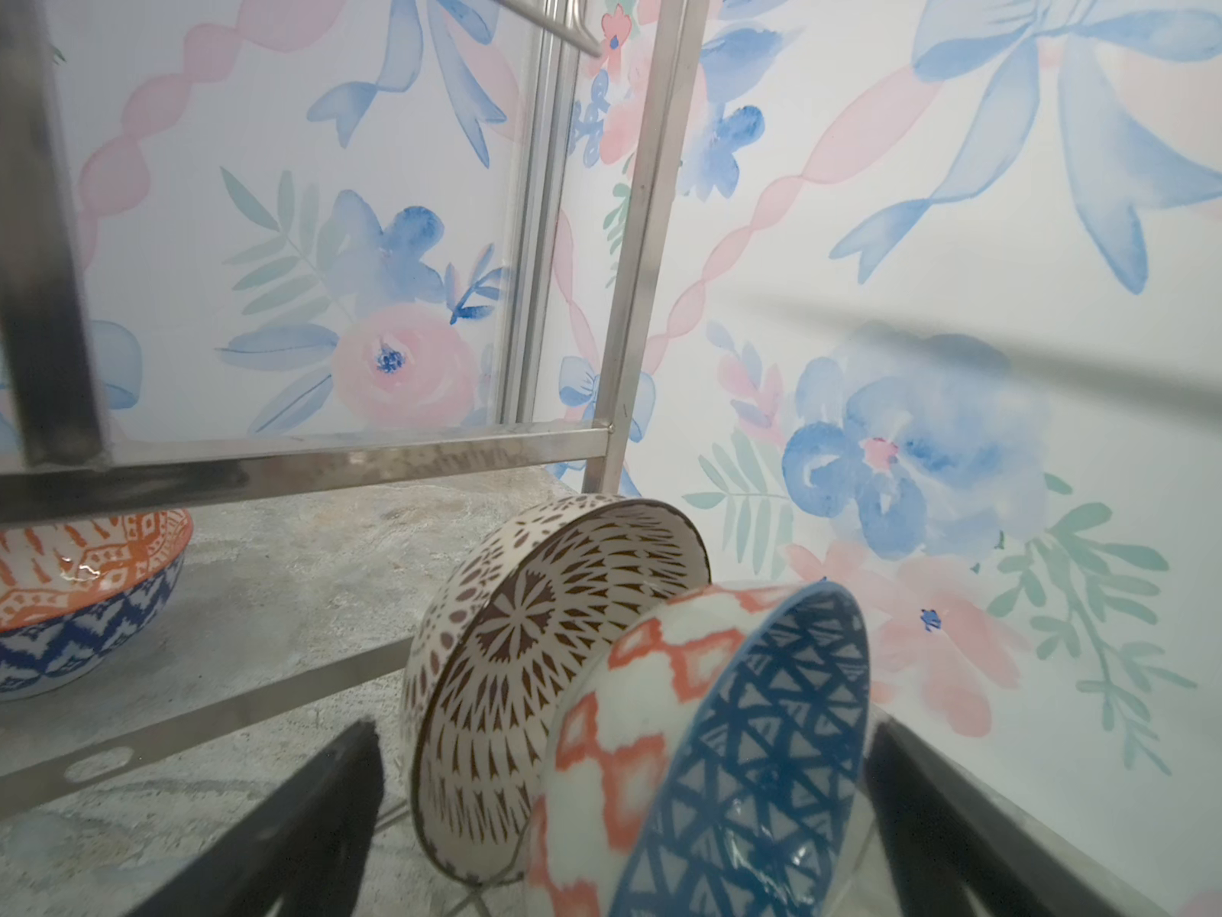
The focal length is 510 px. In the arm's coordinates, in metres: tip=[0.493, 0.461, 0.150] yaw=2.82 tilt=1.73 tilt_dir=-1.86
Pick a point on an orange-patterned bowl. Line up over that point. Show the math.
Orange-patterned bowl: at (51, 571)
Spot straight below the gripper: (619, 753)
Gap right in the image ≈ -0.268 m
Gap up in the image ≈ 0.157 m
Image right, in the arm's axes = (cos(yaw), sin(yaw)) = (cos(2.82), sin(2.82)) = (-0.949, 0.316)
Image up, in the arm's axes = (-sin(yaw), cos(yaw)) = (-0.316, -0.949)
Move = gap right * image right + gap up * image up = -0.268 * (-0.949, 0.316) + 0.157 * (-0.316, -0.949) = (0.205, -0.234) m
New position = tip + move = (0.493, 0.461) + (0.205, -0.234) = (0.698, 0.227) m
Length of the move = sqrt(0.205^2 + (-0.234)^2) = 0.311 m
Lined up before the move (within 0.02 m)? 0.311 >= 0.02, so no
